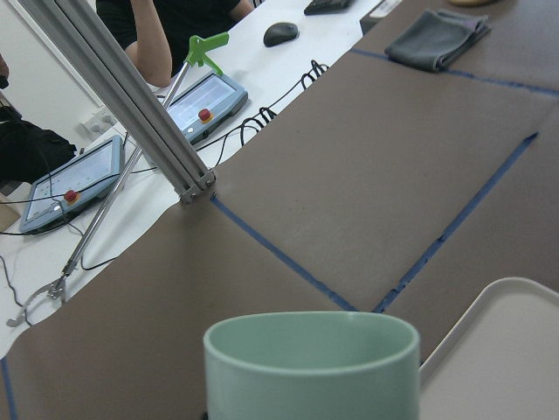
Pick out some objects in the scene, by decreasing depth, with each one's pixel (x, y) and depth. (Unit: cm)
- black computer mouse: [279, 32]; 116.4 cm
- green reacher grabber tool: [199, 46]; 103.3 cm
- gray folded cloth: [437, 38]; 69.5 cm
- aluminum profile post: [73, 26]; 49.3 cm
- beige plastic tray: [500, 360]; 36.6 cm

